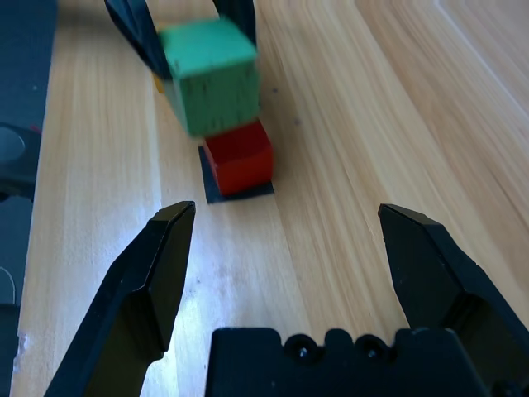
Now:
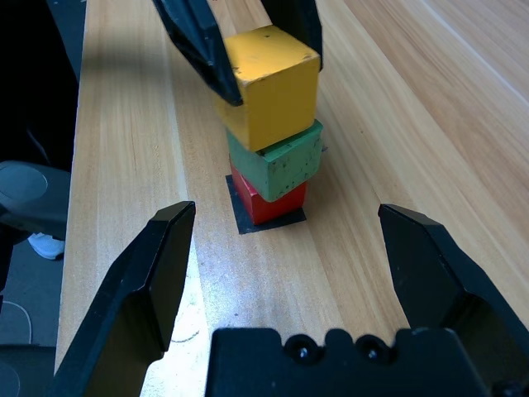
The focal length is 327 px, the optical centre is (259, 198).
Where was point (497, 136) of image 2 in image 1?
[470, 119]
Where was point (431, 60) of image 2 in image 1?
[416, 38]
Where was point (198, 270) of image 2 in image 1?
hidden
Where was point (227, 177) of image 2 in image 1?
[199, 147]
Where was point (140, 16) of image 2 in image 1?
out of view
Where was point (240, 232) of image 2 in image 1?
[208, 202]
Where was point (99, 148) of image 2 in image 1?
[72, 111]
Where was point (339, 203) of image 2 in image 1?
[308, 178]
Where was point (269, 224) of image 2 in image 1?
[237, 195]
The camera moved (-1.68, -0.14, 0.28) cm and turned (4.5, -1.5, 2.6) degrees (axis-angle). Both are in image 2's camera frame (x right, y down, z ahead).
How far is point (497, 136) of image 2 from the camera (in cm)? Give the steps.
Same point in image 1: (470, 119)
Lens distortion: small
Corrected for the turn = (470, 119) rotated by (-4.5, 1.5, -2.6) degrees = (475, 135)
Parallax in x = 475 - 497 = -22 px
Pixels from centre = 475 - 259 = 216 px
Depth = (focal length · move right - pixels from centre · move ahead) / parallax = (327 · (-1.68) - 216 · 0.28) / (-22) = (-549.36 - 60.48) / (-22) = -609.84 / (-22) = 27.7 cm
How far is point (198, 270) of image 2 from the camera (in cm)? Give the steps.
Same point in image 1: hidden, so can't triangulate
Depth by eye ≈ 22.2 cm
